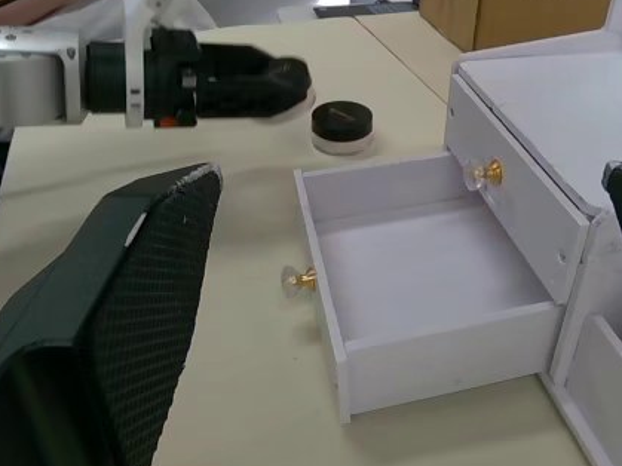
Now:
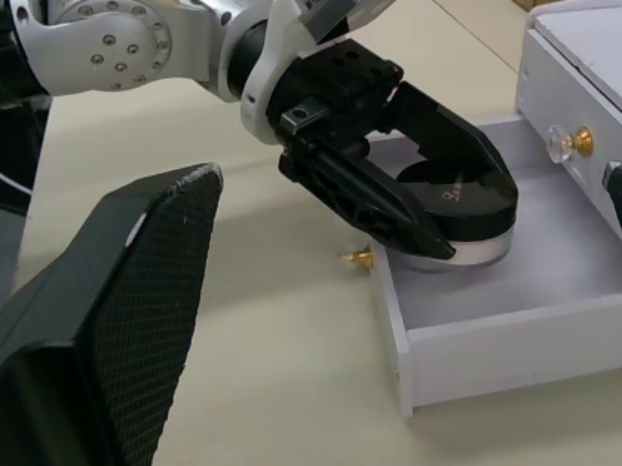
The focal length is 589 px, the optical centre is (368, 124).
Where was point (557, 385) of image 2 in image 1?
[474, 390]
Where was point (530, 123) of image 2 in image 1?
[456, 158]
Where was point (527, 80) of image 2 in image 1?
[453, 120]
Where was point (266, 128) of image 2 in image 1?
moved
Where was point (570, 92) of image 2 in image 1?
[485, 130]
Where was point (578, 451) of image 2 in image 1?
[489, 447]
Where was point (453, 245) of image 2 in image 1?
moved
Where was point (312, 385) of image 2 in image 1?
[254, 394]
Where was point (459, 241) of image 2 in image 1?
moved
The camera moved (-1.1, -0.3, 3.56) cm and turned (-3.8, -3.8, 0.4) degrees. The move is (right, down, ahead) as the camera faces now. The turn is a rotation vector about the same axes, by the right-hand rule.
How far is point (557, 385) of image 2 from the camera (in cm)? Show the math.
Match in image 1: (474, 390)
Lens distortion: small
Corrected for the turn = (474, 390) rotated by (3.8, 3.8, -0.4) degrees = (513, 347)
Parallax in x = 513 − 557 = -44 px
Pixels from centre = 513 − 368 = 145 px
Depth = (focal length × move right − pixels from centre × move ahead) ÷ parallax = (589 × (-1.1) − 145 × 3.56) ÷ (-44) = (-647.9 − 516.2) ÷ (-44) = -1164.1 ÷ (-44) = 26.5 cm
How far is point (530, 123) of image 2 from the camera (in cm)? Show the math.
Match in image 1: (456, 158)
Lens distortion: small
Corrected for the turn = (456, 158) rotated by (3.8, 3.8, -0.4) degrees = (496, 118)
Parallax in x = 496 − 530 = -34 px
Pixels from centre = 496 − 368 = 128 px
Depth = (focal length × move right − pixels from centre × move ahead) ÷ parallax = (589 × (-1.1) − 128 × 3.56) ÷ (-34) = (-647.9 − 455.68) ÷ (-34) = -1103.58 ÷ (-34) = 32.5 cm
